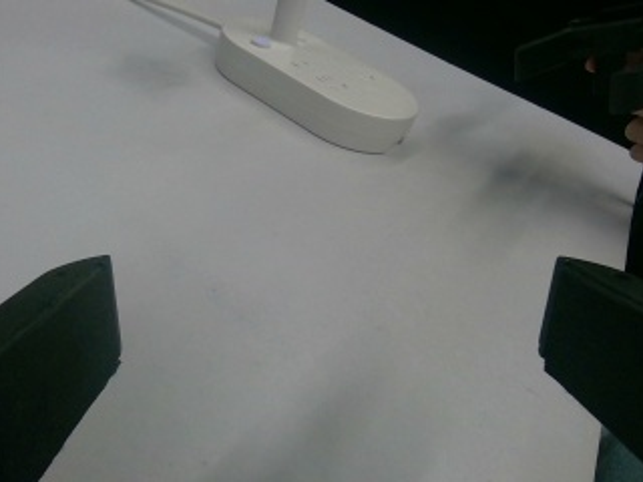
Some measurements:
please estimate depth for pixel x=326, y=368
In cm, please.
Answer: 18.2 centimeters.
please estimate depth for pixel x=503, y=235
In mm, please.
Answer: 303 millimeters.
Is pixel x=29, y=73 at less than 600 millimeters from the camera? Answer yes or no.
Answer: Yes.
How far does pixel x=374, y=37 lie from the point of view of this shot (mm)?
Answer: 556 millimeters.
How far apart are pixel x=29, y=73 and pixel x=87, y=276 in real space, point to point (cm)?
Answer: 26.8 centimeters.
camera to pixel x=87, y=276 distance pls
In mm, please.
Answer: 75 millimeters.
